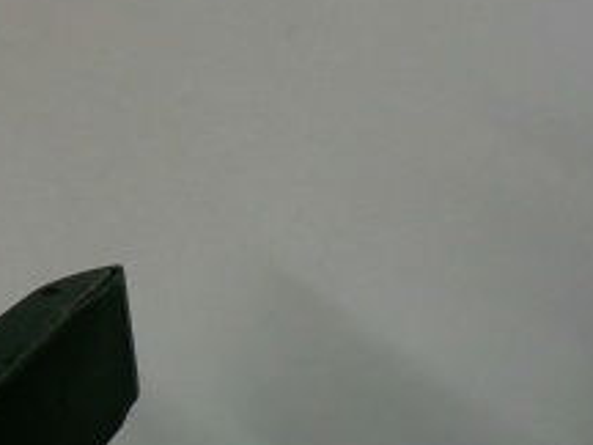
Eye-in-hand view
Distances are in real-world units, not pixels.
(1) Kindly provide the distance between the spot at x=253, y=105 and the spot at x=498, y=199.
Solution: roughly 3.0 in
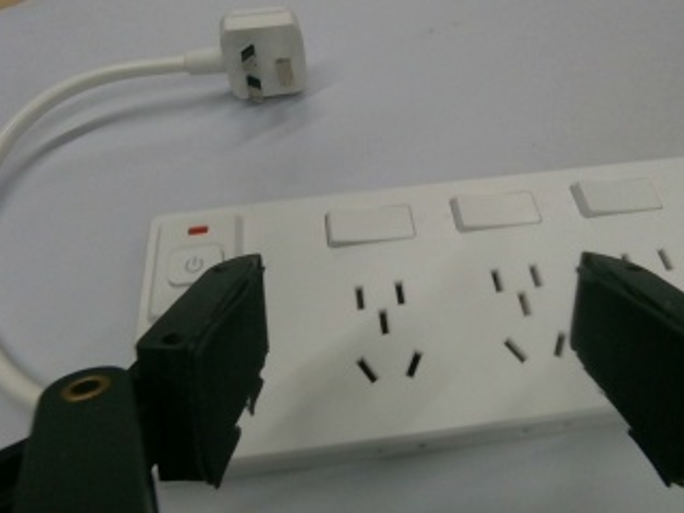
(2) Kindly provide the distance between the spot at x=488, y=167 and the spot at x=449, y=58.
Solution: roughly 3.0 in
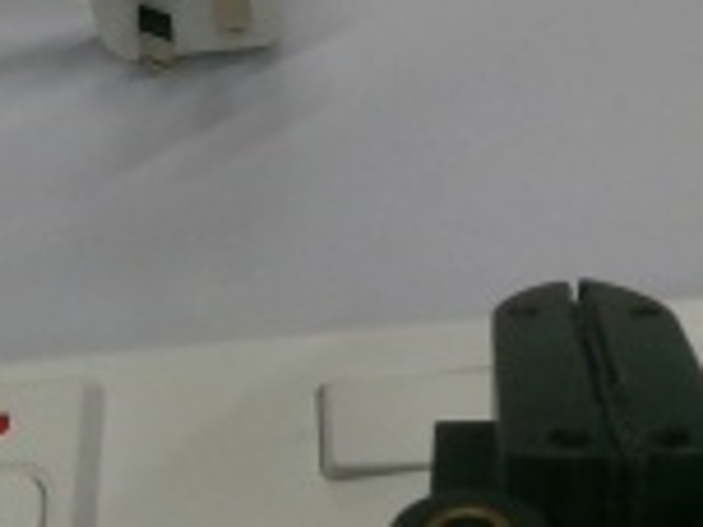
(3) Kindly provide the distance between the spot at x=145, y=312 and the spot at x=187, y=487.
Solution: roughly 2.1 in
